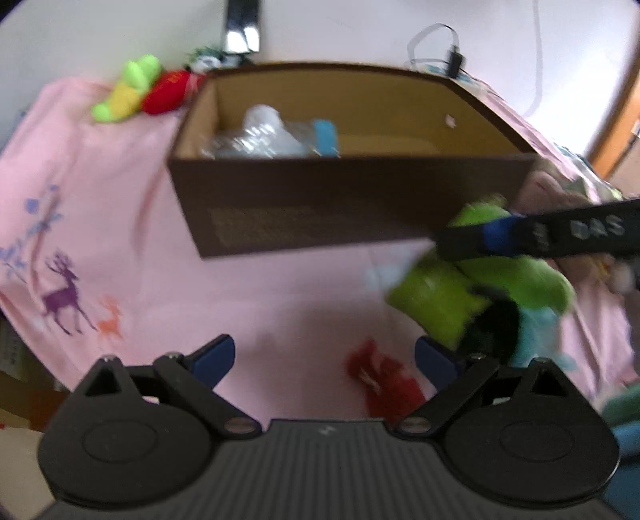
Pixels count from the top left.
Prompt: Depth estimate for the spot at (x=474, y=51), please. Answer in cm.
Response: roughly 60.9 centimeters

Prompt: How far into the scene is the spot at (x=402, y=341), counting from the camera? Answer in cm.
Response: roughly 21.9 centimeters

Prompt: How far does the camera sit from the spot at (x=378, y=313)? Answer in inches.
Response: roughly 9.2 inches

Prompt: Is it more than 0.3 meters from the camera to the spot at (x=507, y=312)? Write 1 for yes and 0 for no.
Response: 0

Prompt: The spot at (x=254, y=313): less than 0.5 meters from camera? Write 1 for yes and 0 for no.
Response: 1

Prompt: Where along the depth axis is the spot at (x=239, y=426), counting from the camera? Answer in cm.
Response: roughly 5.8 centimeters

